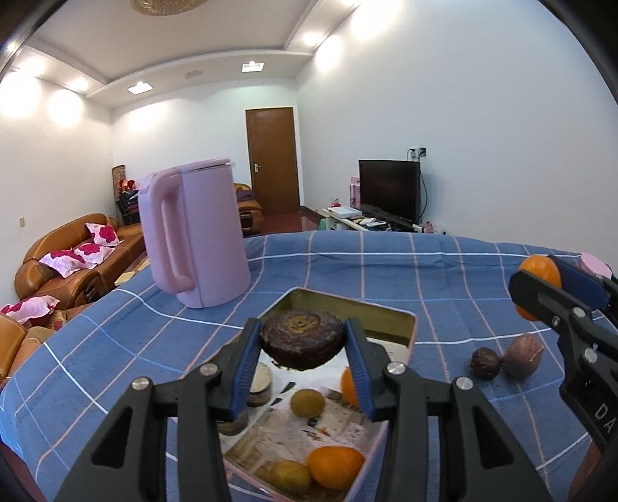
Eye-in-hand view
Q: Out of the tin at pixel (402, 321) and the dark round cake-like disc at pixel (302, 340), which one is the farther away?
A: The more distant is the tin.
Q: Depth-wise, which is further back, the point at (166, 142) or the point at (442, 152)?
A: The point at (166, 142) sits farther back.
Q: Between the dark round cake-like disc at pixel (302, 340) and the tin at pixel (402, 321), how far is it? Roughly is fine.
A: Just about 16 centimetres.
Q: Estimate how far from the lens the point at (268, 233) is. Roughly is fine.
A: I'd estimate 331 centimetres.
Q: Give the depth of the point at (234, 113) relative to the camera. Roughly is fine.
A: Somewhere near 346 centimetres.
